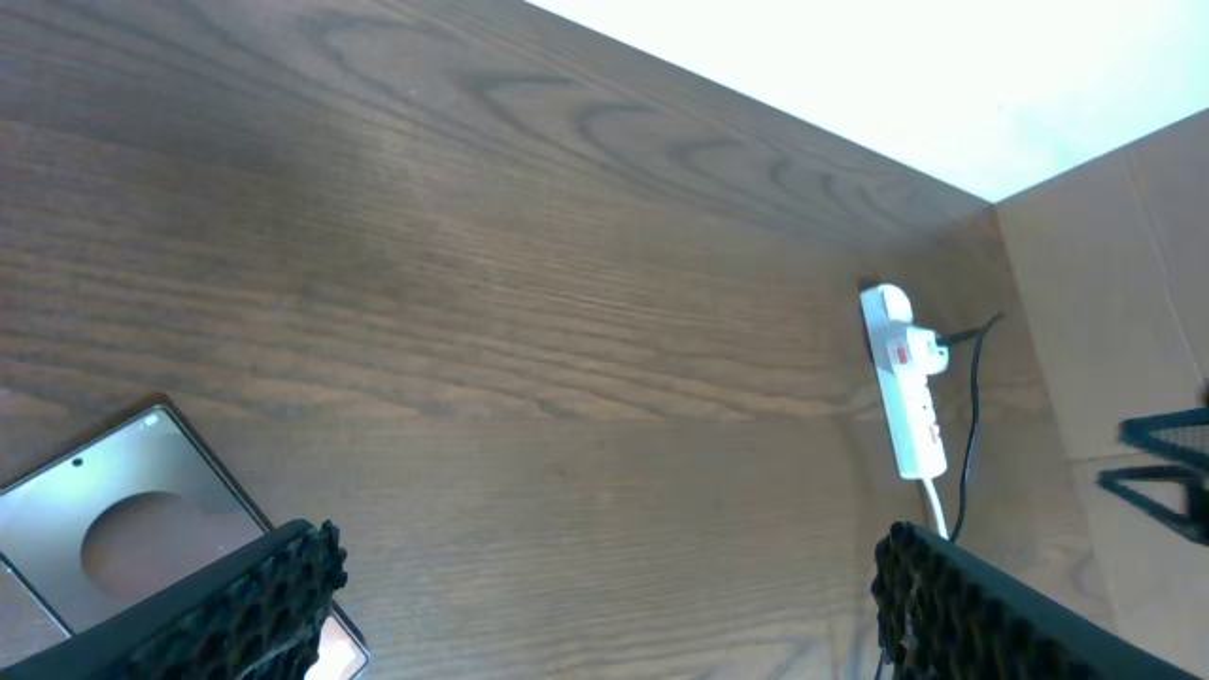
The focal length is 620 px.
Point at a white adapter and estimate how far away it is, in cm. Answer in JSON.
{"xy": [909, 350], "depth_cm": 60.7}
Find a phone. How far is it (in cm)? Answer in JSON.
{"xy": [127, 512], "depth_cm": 27.0}
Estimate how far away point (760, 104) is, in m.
0.669
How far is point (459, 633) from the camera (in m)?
0.344
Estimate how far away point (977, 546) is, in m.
0.675
